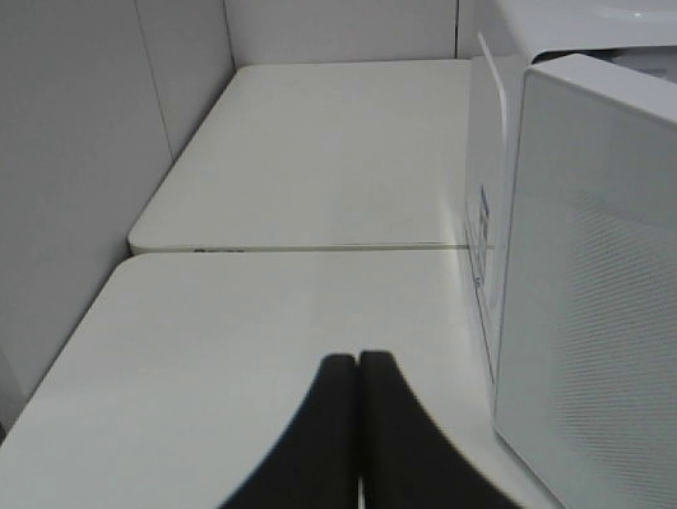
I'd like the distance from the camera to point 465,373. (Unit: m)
0.472 metres
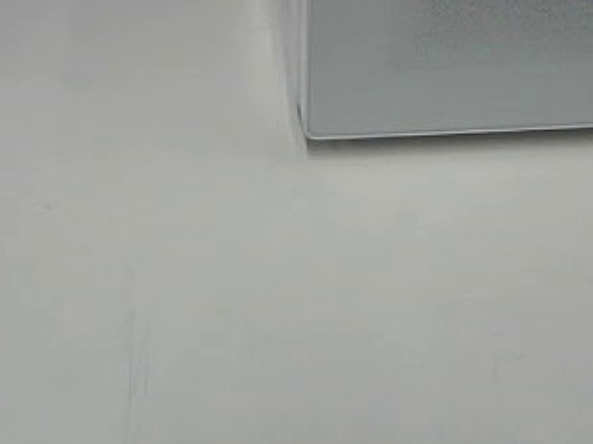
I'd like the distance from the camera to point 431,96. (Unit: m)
0.523 metres
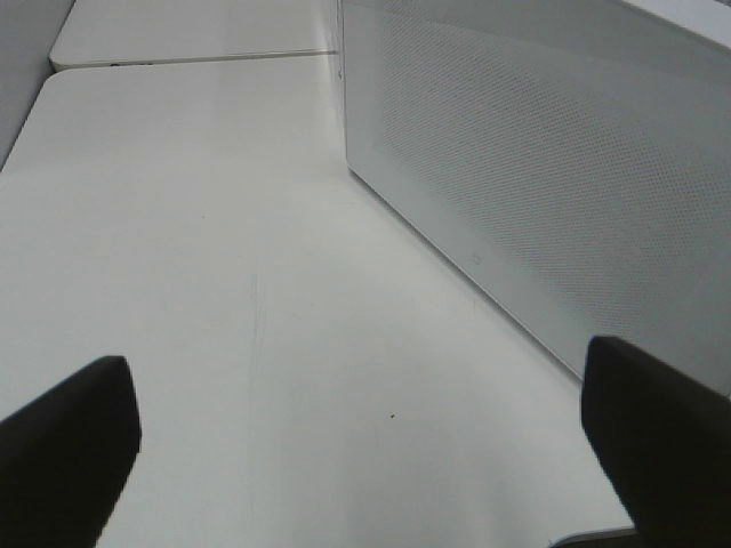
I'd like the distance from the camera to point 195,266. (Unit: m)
0.477 metres
